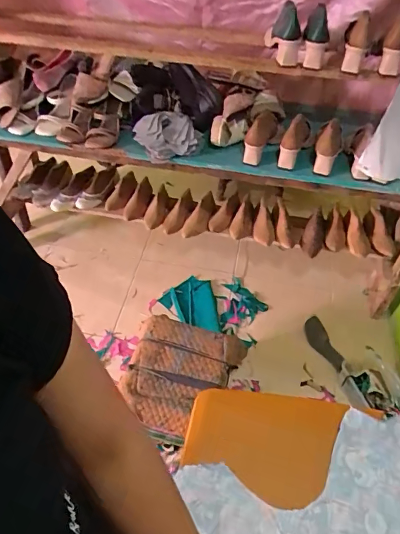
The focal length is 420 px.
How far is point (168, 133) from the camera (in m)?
1.218
